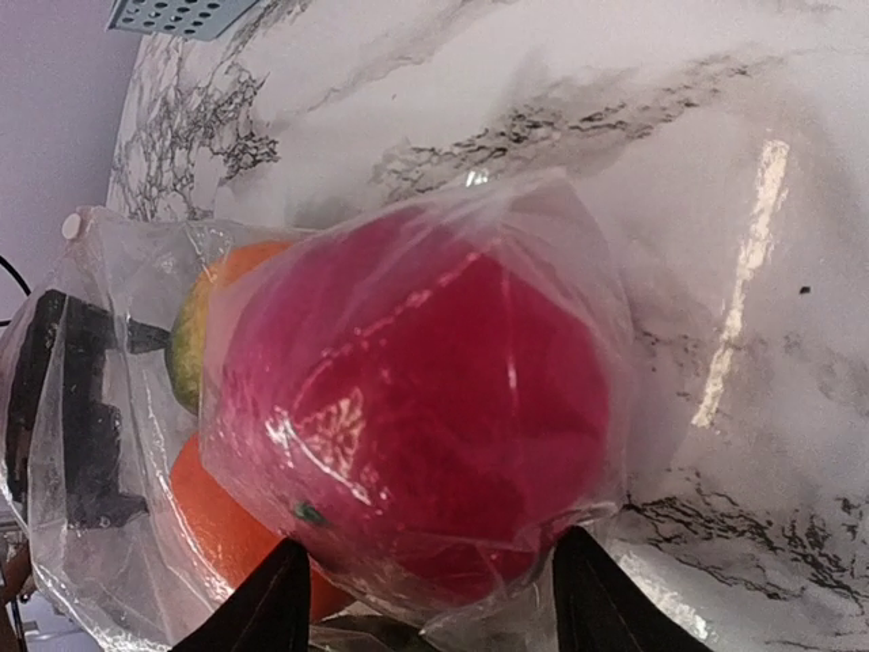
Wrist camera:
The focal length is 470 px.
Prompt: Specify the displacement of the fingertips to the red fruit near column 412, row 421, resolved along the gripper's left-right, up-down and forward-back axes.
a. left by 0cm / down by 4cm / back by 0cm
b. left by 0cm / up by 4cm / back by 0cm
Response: b

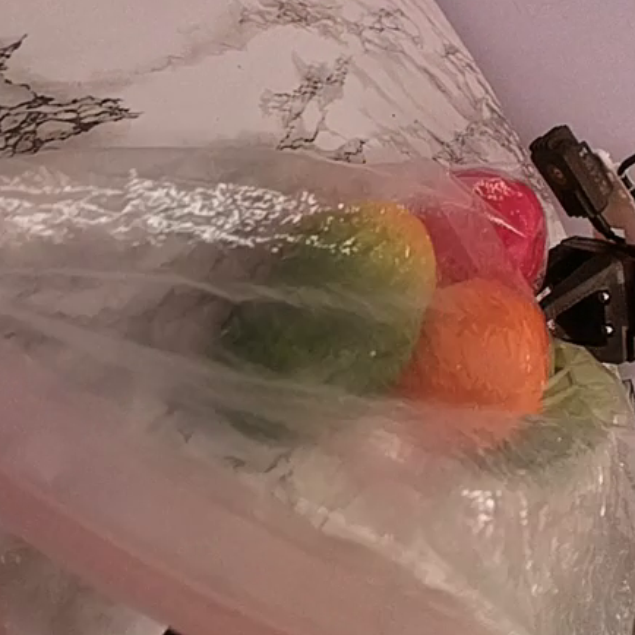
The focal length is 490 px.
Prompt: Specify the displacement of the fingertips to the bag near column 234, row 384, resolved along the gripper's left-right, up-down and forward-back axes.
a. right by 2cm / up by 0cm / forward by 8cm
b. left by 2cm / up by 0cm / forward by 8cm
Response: b

